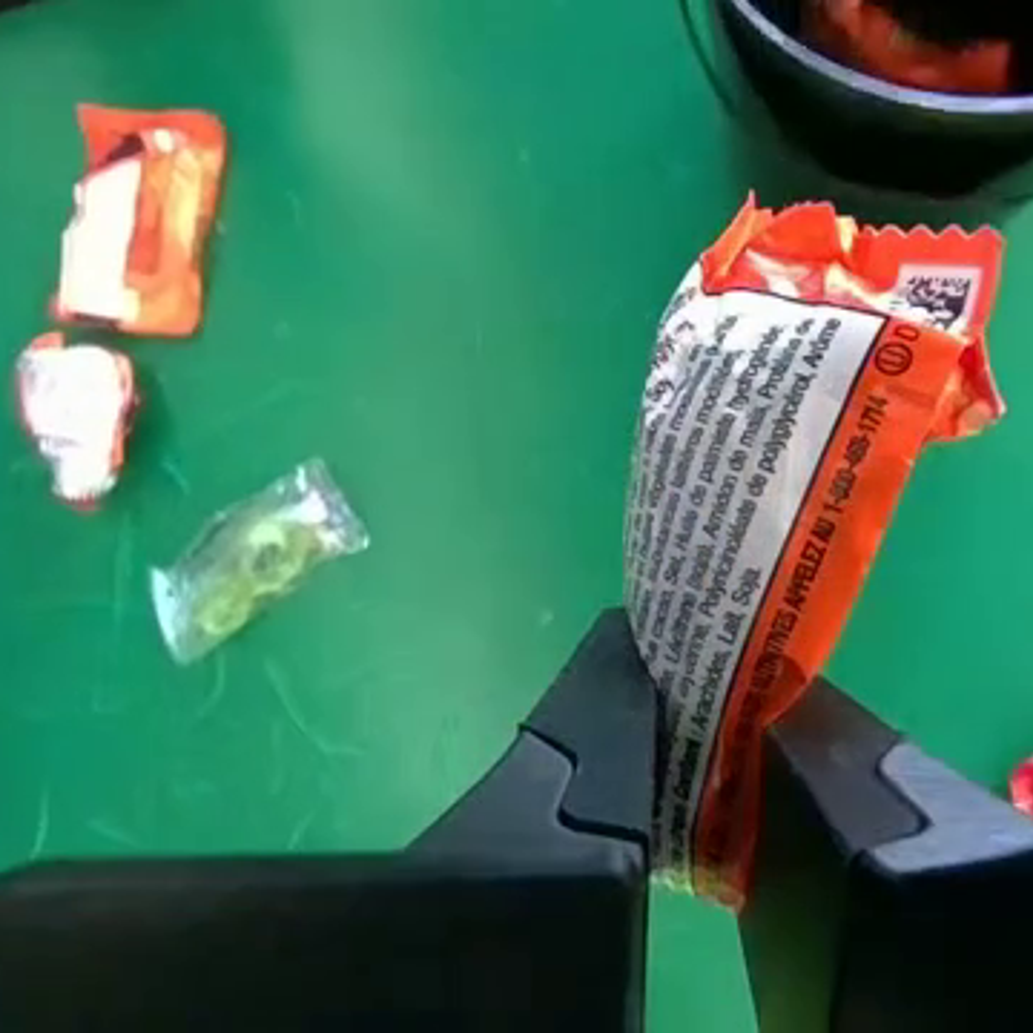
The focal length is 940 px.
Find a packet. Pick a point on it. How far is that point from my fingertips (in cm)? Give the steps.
Where the fingertips would meet: at (706, 670), depth: about 10.9 cm
Packet: at (147, 190), depth: about 33.6 cm
Forward = object depth - fingertip depth = 33.6 - 10.9 = 22.7 cm
Right of the fingertips: about -18.0 cm
Down from the fingertips: about -13.5 cm
Total distance = sqrt(forward^2 + right^2 + down^2) = sqrt(22.7^2 + (-18.0)^2 + (-13.5)^2) = 32.0 cm
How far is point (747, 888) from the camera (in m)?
0.08
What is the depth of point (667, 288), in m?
0.34
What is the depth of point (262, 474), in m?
0.33
